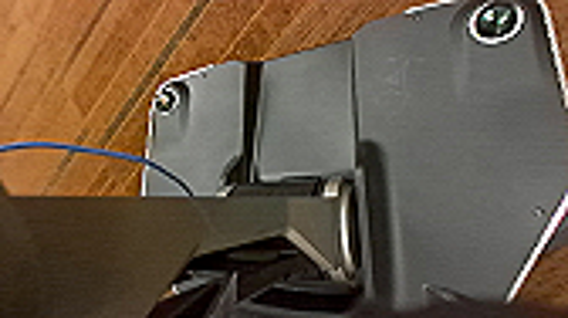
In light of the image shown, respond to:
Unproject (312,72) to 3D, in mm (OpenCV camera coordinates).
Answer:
(53, -154, 545)

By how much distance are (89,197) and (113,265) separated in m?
0.032

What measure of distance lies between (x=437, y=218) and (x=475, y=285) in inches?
3.25

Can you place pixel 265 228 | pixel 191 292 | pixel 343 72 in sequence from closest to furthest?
pixel 191 292 < pixel 265 228 < pixel 343 72

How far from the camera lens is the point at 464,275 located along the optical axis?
353mm

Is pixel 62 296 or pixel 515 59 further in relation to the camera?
pixel 515 59

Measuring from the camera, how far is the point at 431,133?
396 millimetres

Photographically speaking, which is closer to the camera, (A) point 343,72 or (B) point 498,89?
(B) point 498,89

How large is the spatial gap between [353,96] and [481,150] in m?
0.190

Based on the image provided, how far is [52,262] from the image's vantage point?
10.7cm

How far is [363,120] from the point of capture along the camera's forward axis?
0.429m

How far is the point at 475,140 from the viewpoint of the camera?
379mm

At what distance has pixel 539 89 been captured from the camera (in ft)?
1.185

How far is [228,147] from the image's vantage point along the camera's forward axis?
1.750 feet

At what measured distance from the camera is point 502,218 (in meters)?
0.354

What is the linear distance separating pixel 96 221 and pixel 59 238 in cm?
1.6

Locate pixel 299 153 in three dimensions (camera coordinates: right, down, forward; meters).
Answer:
(0.027, -0.008, 0.517)

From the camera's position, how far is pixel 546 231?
0.335 meters

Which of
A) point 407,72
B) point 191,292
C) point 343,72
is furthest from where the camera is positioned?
point 343,72

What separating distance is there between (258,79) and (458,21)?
33.2cm

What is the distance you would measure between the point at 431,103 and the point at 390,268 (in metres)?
0.220

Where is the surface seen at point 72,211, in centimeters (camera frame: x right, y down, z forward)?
(-8.5, 2.1, 12.3)

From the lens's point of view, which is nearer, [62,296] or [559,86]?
[62,296]
